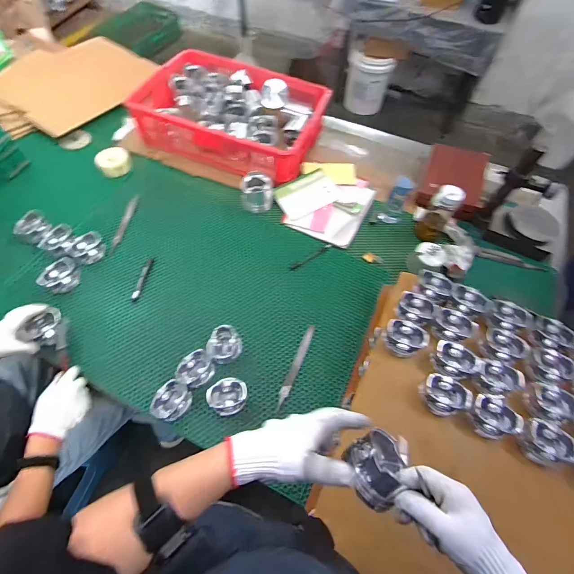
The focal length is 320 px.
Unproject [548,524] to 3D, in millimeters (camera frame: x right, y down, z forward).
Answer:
(463, 420, 565)

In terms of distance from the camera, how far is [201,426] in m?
0.72

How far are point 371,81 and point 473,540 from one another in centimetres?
228.2

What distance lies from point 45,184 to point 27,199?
80mm

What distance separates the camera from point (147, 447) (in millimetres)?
1234

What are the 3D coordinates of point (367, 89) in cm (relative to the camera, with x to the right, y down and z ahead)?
(50.8, -125.1, 202.2)

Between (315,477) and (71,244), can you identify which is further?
(71,244)

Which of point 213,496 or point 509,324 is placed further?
point 509,324

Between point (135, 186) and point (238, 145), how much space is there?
376 mm

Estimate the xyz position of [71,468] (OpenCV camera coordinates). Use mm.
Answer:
(-525, 442, 776)

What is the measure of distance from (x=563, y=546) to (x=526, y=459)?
0.437 feet

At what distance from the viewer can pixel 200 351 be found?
76.9 centimetres

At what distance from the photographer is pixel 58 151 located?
3.723 feet

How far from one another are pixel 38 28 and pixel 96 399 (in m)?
2.30

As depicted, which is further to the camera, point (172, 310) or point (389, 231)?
point (389, 231)

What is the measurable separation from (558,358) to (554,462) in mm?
210

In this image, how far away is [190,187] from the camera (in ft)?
3.55

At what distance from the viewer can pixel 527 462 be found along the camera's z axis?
59.8 centimetres

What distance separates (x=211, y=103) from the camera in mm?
1129

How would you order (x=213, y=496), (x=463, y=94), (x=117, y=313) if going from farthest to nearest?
(x=463, y=94) > (x=117, y=313) > (x=213, y=496)

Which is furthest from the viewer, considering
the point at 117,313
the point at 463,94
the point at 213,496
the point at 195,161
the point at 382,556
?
the point at 463,94

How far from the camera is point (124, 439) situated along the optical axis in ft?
3.93

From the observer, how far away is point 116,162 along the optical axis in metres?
1.06
